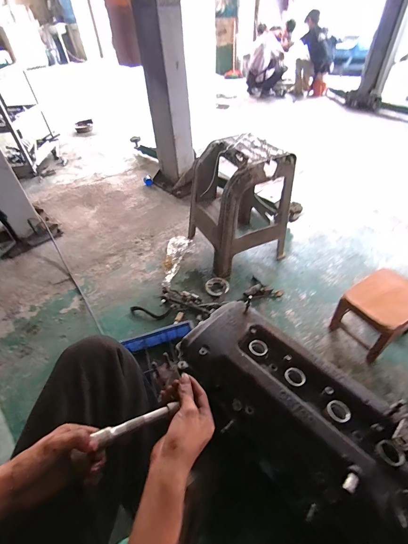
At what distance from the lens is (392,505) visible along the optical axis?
15.31 inches

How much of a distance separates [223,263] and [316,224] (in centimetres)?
87.6

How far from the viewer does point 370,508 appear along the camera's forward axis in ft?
1.367

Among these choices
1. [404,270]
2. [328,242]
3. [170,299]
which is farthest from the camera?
[328,242]

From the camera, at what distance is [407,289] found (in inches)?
45.49

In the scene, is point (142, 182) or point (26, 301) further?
point (142, 182)

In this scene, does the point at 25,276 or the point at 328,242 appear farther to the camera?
the point at 328,242

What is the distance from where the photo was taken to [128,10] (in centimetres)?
158.5

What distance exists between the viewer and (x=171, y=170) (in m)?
2.222

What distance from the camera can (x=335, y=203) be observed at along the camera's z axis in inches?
83.71

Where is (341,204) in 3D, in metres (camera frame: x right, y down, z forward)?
(1.073, -0.524, 2.124)

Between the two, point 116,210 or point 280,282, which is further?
point 116,210

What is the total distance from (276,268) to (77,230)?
138.7 centimetres

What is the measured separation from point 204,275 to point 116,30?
1691 mm

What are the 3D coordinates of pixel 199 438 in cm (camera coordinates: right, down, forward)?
(-0.6, 21.7, 35.4)

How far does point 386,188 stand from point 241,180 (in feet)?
5.643

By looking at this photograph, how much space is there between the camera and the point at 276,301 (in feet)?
4.693

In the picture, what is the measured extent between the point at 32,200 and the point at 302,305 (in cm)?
219.6

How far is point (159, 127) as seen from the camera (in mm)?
2237

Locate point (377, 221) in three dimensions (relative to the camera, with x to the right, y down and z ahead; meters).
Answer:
(1.241, -0.359, 1.943)

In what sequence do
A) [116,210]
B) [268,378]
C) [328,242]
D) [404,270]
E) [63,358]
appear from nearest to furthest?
[63,358] → [268,378] → [404,270] → [328,242] → [116,210]

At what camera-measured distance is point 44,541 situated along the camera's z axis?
14.53 inches

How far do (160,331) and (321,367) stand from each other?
2.679 ft
